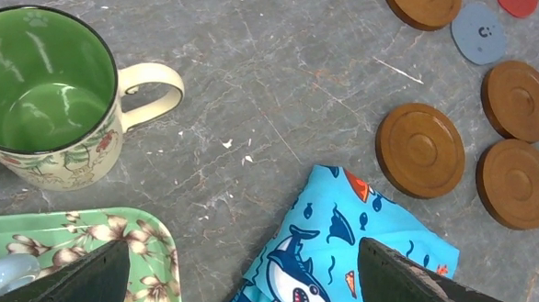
> Should someone who says the green-lined mug appears right of the gripper in the wrist camera view be corrected?
Yes.
> If the green-lined mug is the target, is a leftward correction in the camera view the wrong move?
No.
> If this photo were printed as a transparency, would the brown coaster near <419, 151> appear on the left or right when viewed face-up?
Right.
